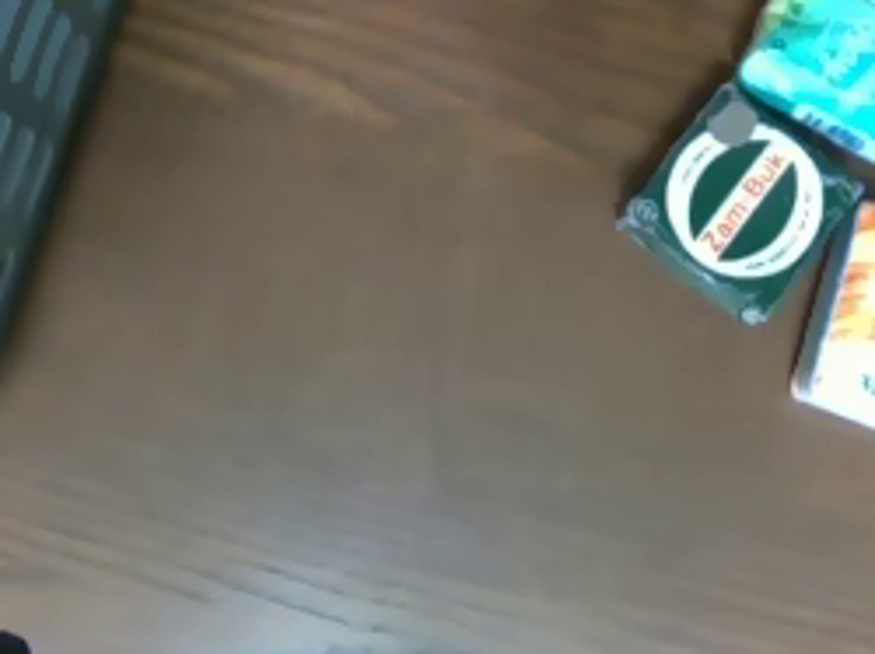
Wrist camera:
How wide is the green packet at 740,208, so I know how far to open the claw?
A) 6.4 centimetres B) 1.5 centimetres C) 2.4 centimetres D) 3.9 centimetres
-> A) 6.4 centimetres
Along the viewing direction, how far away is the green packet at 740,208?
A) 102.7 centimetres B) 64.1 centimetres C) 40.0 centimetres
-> C) 40.0 centimetres
